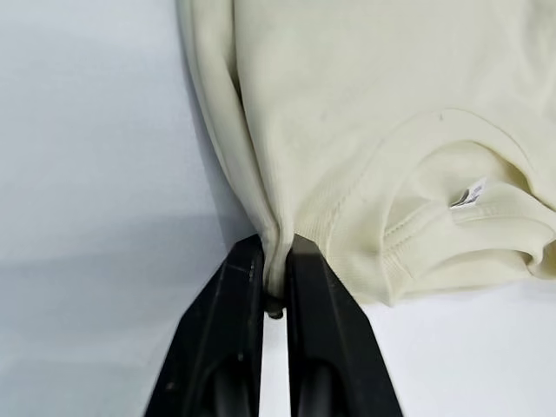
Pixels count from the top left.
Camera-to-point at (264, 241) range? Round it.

The depth of the point at (264, 241) is 8 centimetres.

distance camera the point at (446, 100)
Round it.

Relative to the camera, the point at (446, 100) sits at a depth of 13 centimetres.

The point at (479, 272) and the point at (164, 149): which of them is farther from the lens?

Between the point at (479, 272) and the point at (164, 149), the more distant from the lens is the point at (479, 272).

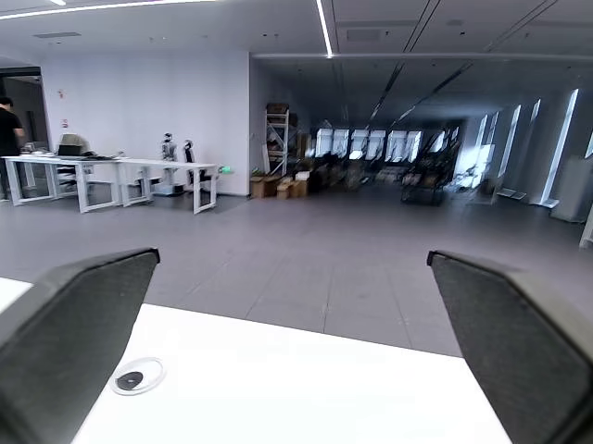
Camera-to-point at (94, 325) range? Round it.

The depth of the point at (94, 325) is 6 centimetres.

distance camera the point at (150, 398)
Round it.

Relative to the camera, the point at (150, 398) sits at a depth of 31 centimetres.

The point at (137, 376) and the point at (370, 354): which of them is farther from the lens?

Between the point at (137, 376) and the point at (370, 354), the more distant from the lens is the point at (370, 354).

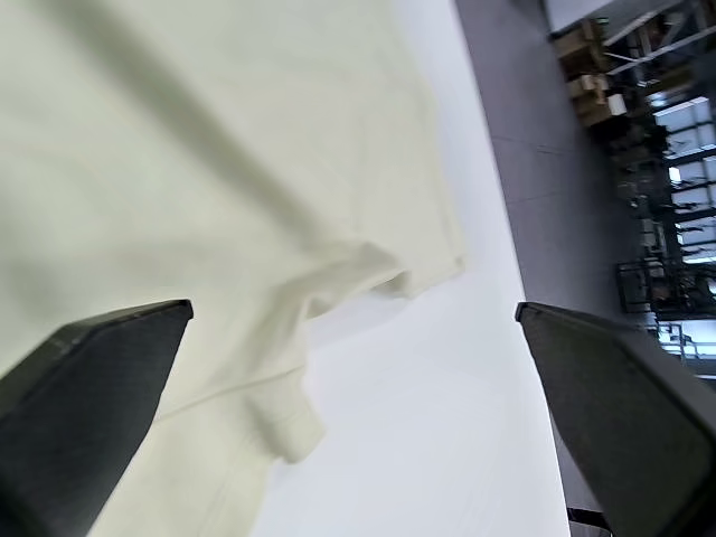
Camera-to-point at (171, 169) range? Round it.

The depth of the point at (171, 169) is 15 centimetres.

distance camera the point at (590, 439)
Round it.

Relative to the camera, the point at (590, 439) sits at a depth of 7 centimetres.

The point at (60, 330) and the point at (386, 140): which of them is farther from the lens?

Between the point at (60, 330) and the point at (386, 140), the more distant from the lens is the point at (386, 140).

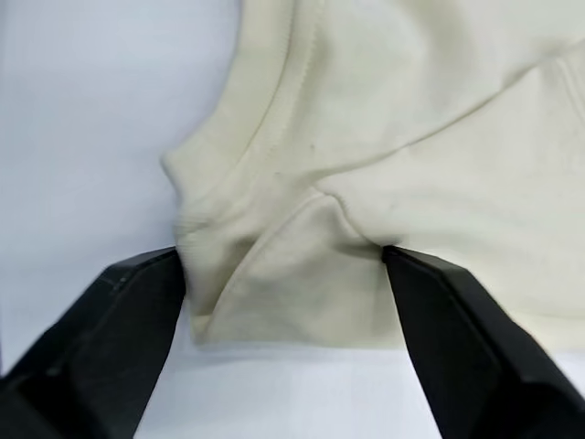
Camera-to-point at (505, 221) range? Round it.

The depth of the point at (505, 221) is 10 centimetres.

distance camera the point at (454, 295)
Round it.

Relative to the camera, the point at (454, 295) sits at a depth of 6 centimetres.

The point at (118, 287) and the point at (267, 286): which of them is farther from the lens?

Between the point at (118, 287) and the point at (267, 286), the more distant from the lens is the point at (267, 286).

